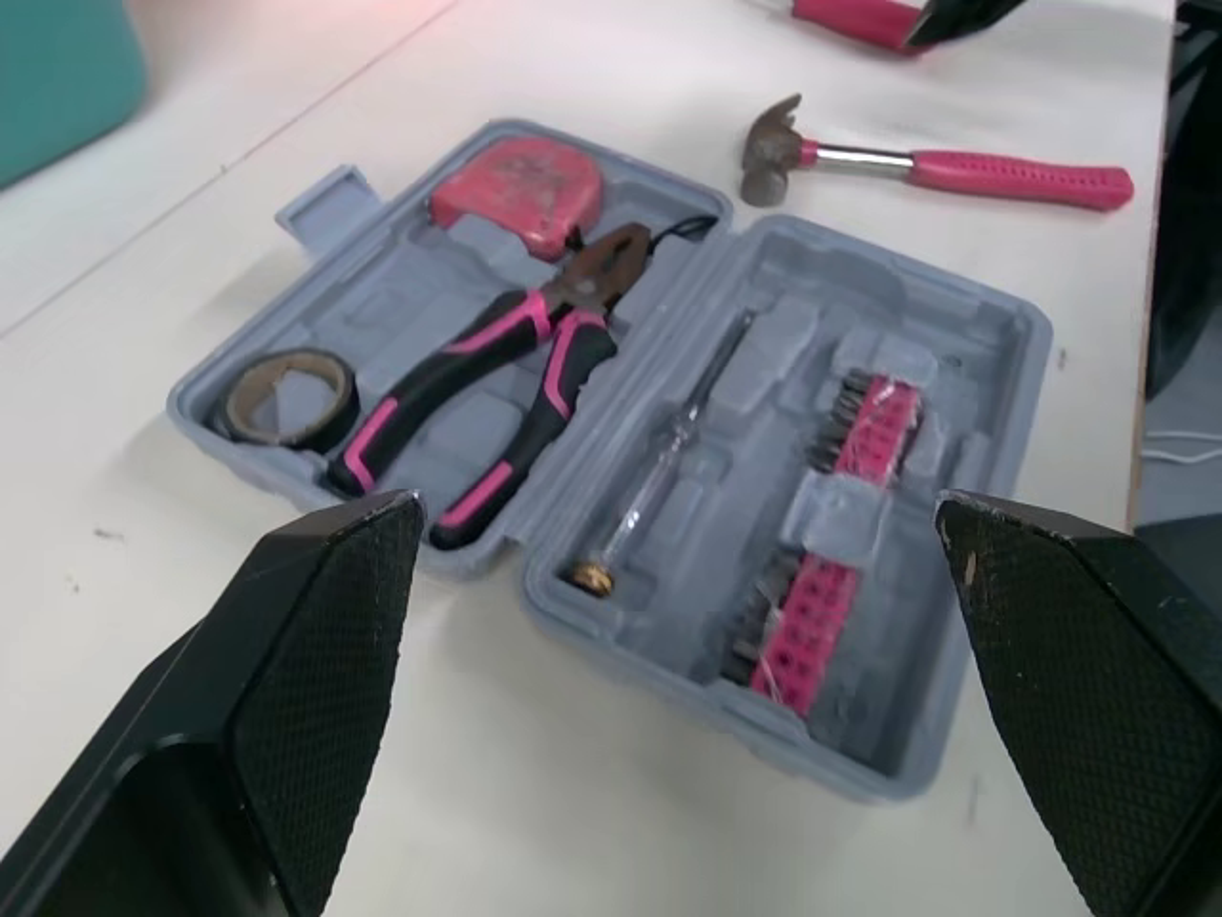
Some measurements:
Hey, how wide's the tape roll? 1.7 inches
Guess how far the tool case is from the lens. 11.2 inches
